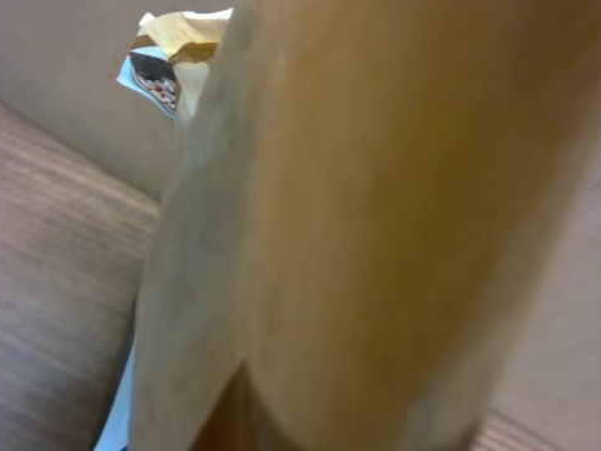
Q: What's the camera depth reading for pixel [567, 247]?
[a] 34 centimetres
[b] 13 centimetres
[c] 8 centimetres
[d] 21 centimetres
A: [d] 21 centimetres
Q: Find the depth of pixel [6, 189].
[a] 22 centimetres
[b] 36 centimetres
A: [a] 22 centimetres
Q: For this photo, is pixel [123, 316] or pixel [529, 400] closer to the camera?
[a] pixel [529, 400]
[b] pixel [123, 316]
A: [b] pixel [123, 316]
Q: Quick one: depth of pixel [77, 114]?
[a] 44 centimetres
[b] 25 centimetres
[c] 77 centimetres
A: [b] 25 centimetres
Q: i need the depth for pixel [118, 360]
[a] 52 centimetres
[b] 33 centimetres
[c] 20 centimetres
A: [c] 20 centimetres
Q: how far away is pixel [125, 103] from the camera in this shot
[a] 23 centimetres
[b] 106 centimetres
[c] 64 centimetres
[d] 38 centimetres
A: [a] 23 centimetres
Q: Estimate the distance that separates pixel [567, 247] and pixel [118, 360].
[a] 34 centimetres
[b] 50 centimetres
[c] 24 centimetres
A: [c] 24 centimetres
